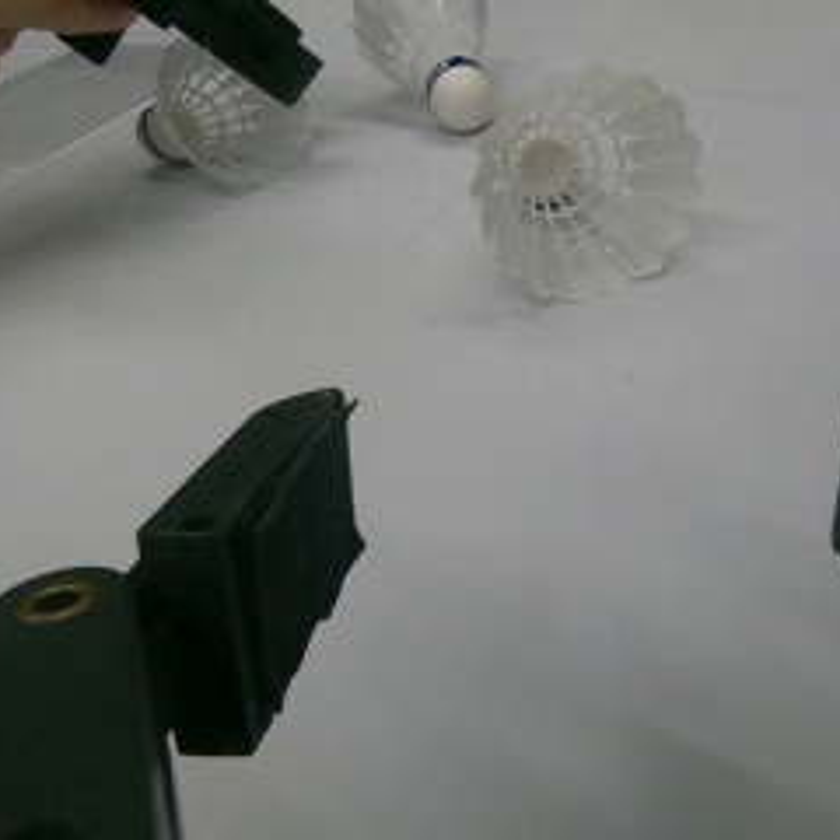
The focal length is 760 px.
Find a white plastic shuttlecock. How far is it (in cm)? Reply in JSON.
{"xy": [582, 190], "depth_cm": 22.3}
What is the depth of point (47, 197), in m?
0.341
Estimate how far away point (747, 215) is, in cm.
24.1
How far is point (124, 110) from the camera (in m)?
0.413
